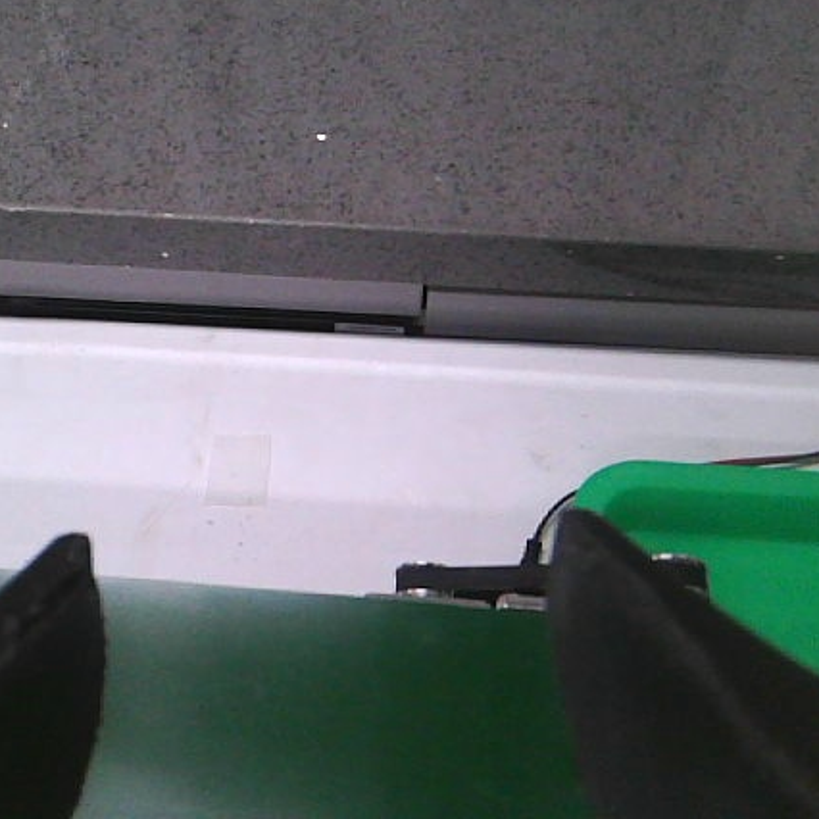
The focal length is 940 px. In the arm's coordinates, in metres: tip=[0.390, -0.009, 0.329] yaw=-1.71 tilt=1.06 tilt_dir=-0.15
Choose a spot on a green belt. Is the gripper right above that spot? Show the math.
Green belt: pixel (283, 706)
Spot straight below the gripper: below the picture
Offset right in the picture ~ -0.016 m
Offset up in the picture ~ 0.070 m
Picture right, in the arm's axes = (cos(yaw), sin(yaw)) = (cos(-1.71), sin(-1.71)) = (-0.139, -0.990)
Picture up, in the arm's axes = (-sin(yaw), cos(yaw)) = (0.990, -0.139)
Move = offset right * picture right + offset up * picture up = -0.016 * (-0.139, -0.990) + 0.070 * (0.990, -0.139) = (0.072, 0.006) m
New position = tip + move = (0.390, -0.009) + (0.072, 0.006) = (0.462, -0.003) m
Distance to move = sqrt(0.072**2 + 0.006**2) = 0.072 m
Lined up (within 0.02 m)? 0.072 >= 0.02, so no
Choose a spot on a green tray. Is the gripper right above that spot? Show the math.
Green tray: pixel (781, 552)
Spot straight below the gripper: below the picture
Offset right in the picture ~ 0.212 m
Offset up in the picture ~ 0.157 m
Picture right, in the arm's axes = (cos(yaw), sin(yaw)) = (cos(-1.71), sin(-1.71)) = (-0.139, -0.990)
Picture up, in the arm's axes = (-sin(yaw), cos(yaw)) = (0.990, -0.139)
Move = offset right * picture right + offset up * picture up = 0.212 * (-0.139, -0.990) + 0.157 * (0.990, -0.139) = (0.126, -0.232) m
New position = tip + move = (0.390, -0.009) + (0.126, -0.232) = (0.516, -0.241) m
Distance to move = sqrt(0.126**2 + (-0.232)**2) = 0.264 m
Lined up (within 0.02 m)? 0.264 >= 0.02, so no
